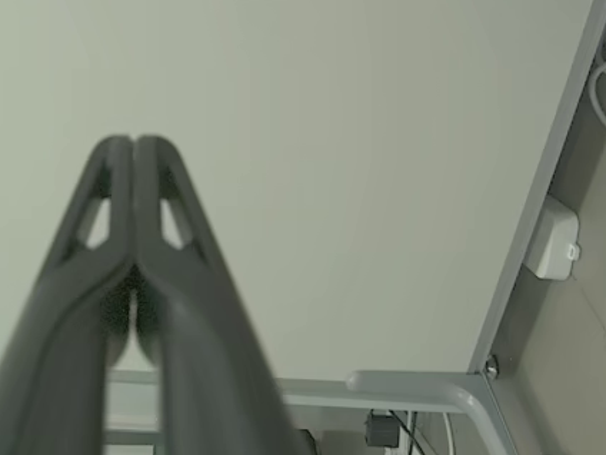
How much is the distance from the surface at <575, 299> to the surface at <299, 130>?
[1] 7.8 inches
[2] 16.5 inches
2
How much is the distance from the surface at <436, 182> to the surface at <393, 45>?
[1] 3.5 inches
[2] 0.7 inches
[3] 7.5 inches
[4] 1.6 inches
3
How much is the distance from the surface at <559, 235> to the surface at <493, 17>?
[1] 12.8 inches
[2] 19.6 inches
1
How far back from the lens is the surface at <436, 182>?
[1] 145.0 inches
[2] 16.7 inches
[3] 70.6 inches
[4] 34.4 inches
4
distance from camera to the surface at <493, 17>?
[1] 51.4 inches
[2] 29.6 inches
2
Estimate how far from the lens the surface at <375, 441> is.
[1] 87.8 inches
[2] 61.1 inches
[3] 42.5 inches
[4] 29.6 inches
2
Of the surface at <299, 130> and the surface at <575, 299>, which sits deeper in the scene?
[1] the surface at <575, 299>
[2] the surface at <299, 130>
1
